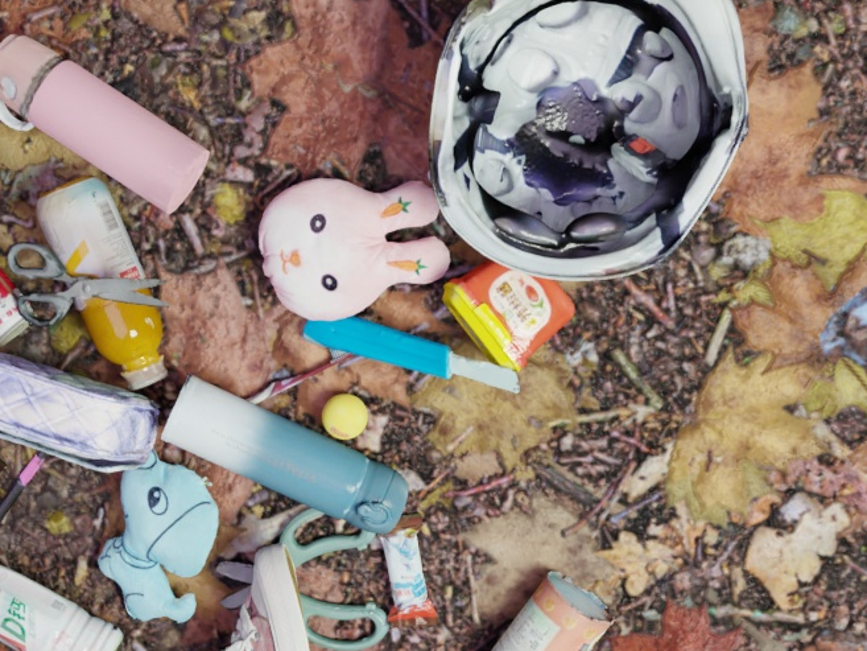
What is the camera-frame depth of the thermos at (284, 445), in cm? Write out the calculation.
Edge pixels: (173, 406), (404, 511)
Physical size across the view ≈ 22.3 cm
Size in the image = √((404 - 173)² + (511 - 406)²) = 254 px
Focal length ≈ 1210 px
Distance from the camera = focal length × physical size / size in the image = 1210 × 22.3 / 254 = 106.2 cm
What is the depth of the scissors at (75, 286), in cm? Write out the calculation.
Edge pixels: (16, 305), (160, 280)
Physical size across the view ≈ 12.4 cm
Size in the image = √((160 - 16)² + (305 - 280)²) = 146 px
Distance from the camera = focal length × physical size / size in the image = 1210 × 12.4 / 146 = 102.8 cm
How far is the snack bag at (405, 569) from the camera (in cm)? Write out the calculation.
Edge pixels: (404, 516), (413, 622)
Physical size across the view ≈ 9.7 cm
Size in the image = √((413 - 404)² + (622 - 516)²) = 106 px
Distance from the camera = focal length × physical size / size in the image = 1210 × 9.7 / 106 = 110.7 cm
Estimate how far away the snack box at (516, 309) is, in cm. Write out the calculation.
Edge pixels: (445, 282), (526, 363)
Physical size across the view ≈ 9.5 cm
Size in the image = √((526 - 445)² + (363 - 282)²) = 115 px
Distance from the camera = focal length × physical size / size in the image = 1210 × 9.5 / 115 = 100.0 cm
